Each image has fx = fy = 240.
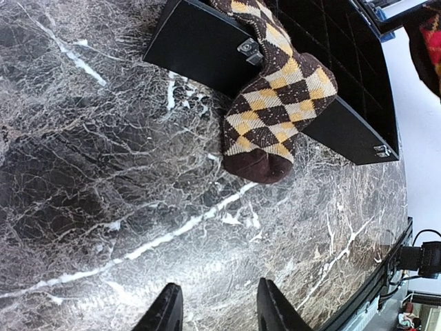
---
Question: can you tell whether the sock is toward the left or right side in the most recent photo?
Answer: right

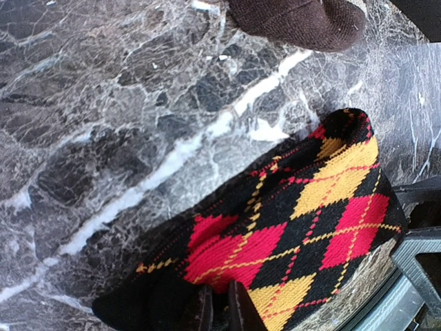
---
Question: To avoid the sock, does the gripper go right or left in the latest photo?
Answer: left

